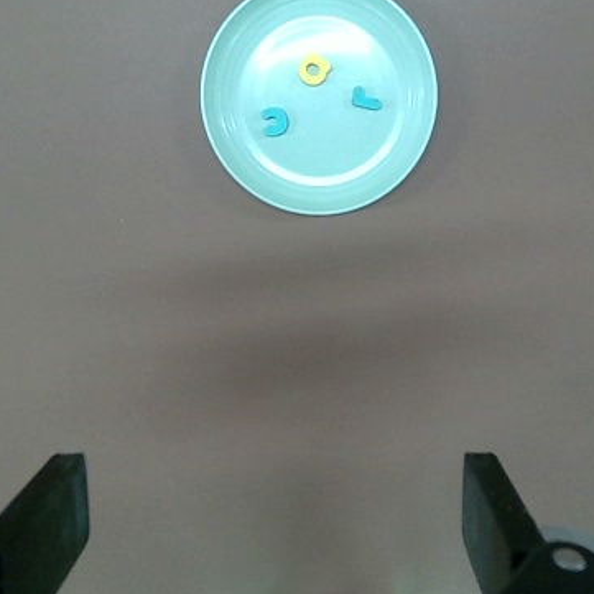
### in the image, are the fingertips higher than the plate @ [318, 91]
No.

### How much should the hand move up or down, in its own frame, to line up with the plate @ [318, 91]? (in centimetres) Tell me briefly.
You'd move 14.4 centimetres up.

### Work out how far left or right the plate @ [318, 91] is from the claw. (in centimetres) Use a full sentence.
To be in line with the plate @ [318, 91], the fingertips should slide 1.0 centimetres to the right.

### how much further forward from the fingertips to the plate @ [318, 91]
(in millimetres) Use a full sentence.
To be level with the plate @ [318, 91], the gripper must still advance 399 millimetres.

